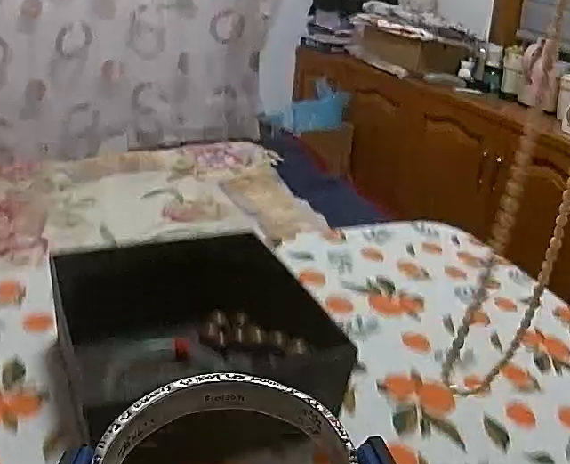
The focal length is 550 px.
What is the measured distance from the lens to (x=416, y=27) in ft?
5.853

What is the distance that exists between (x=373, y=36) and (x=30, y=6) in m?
1.272

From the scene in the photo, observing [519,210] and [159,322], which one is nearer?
[159,322]

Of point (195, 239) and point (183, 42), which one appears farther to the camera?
point (183, 42)

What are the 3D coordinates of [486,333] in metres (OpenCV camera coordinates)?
(0.152, 0.071, 0.385)

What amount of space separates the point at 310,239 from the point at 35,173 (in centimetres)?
105.8

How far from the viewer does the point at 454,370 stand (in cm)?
33.8

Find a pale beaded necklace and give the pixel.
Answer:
(518, 206)

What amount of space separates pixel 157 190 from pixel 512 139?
1012 mm

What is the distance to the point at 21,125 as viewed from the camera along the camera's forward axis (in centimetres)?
192.0

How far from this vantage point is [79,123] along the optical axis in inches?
80.39

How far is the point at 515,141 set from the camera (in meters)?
1.493

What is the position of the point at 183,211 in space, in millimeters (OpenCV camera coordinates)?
(-223, -47, 1198)

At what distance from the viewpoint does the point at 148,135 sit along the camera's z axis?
2207mm

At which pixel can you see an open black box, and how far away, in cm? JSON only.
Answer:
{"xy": [196, 313], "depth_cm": 34.6}

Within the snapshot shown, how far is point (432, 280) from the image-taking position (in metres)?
0.446

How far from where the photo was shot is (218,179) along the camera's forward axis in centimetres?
138.7

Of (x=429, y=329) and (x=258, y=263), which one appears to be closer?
(x=258, y=263)

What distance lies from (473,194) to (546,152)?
30.0 cm
